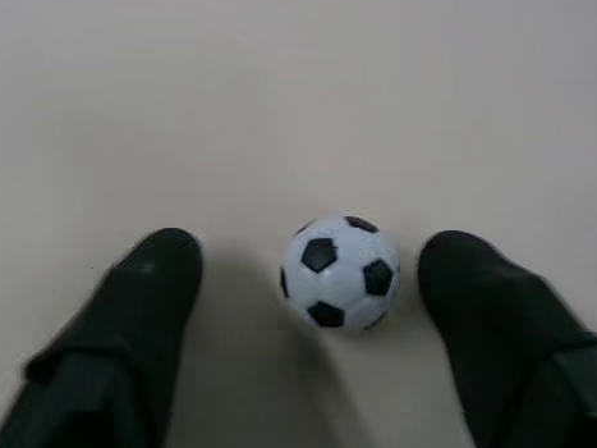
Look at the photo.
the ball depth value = 0.09 meters
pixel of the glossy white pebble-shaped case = Not in the image
